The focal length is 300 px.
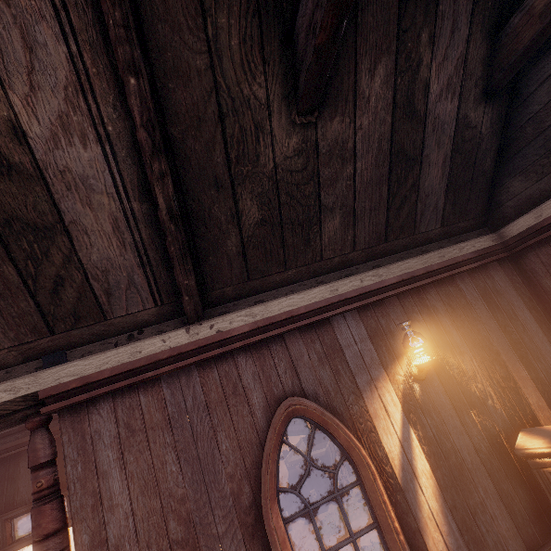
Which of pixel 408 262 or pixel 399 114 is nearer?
pixel 399 114

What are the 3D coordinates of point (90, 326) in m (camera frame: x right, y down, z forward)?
(-1.89, 0.53, 2.99)

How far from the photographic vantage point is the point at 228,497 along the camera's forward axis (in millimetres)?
2701

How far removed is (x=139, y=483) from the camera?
262 cm

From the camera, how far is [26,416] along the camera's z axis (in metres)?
2.74

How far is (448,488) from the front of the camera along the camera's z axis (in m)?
3.08

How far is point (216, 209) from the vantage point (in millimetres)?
3041

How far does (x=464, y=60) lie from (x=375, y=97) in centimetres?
126

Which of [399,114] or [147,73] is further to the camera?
[399,114]

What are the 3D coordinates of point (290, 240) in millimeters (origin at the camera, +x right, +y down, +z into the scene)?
(178, -406, 3502)

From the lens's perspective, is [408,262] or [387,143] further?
[408,262]

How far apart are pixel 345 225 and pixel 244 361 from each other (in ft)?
6.66

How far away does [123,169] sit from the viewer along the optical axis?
2.61 metres

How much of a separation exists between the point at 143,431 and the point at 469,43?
17.8ft

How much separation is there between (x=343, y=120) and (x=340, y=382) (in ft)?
9.36

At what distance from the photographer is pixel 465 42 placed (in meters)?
3.41

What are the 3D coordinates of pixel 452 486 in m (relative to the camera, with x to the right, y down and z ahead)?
(1.85, 2.21, 3.09)

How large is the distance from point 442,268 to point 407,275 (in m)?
0.60

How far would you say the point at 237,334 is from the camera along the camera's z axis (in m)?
3.20

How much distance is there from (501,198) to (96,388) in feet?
18.8

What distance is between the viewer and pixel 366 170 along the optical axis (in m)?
3.54

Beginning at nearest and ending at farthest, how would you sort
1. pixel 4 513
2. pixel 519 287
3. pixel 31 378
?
pixel 31 378, pixel 519 287, pixel 4 513

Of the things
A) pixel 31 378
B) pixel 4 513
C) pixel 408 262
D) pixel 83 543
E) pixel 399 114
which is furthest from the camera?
pixel 4 513
